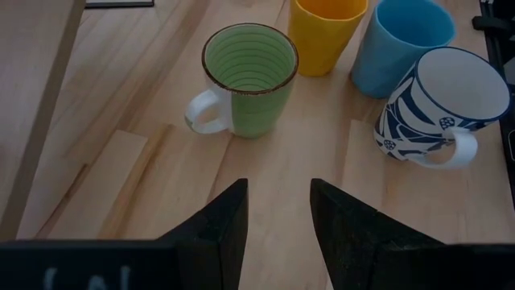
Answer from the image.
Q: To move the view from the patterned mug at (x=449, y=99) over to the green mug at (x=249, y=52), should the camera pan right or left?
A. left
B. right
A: A
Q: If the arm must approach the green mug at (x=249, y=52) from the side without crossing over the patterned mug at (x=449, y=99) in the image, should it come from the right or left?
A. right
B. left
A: B
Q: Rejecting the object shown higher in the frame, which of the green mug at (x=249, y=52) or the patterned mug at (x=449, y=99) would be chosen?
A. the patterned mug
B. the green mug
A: A
